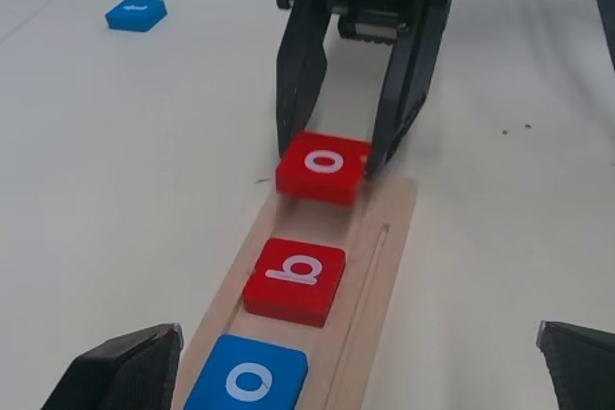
> To pick up the red letter block at [294, 283], how wide is it across?
around 0.029 m
